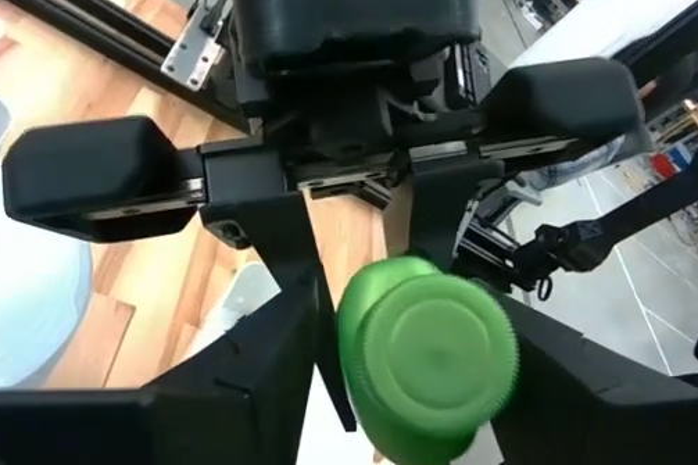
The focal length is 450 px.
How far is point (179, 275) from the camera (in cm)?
43.5
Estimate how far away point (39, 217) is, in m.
0.114
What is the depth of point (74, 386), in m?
0.349
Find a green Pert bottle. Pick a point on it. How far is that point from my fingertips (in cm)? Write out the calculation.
Where the fingertips would meet: pixel (391, 298), depth: about 11.0 cm
Green Pert bottle: pixel (426, 335), depth: about 6.8 cm
Forward = object depth - fingertip depth = 6.8 - 11.0 = -4.2 cm
Right of the fingertips: about 0.2 cm
Down from the fingertips: about -0.2 cm
Distance = sqrt(forward^2 + right^2 + down^2) = sqrt((-4.2)^2 + 0.2^2 + (-0.2)^2) = 4.2 cm
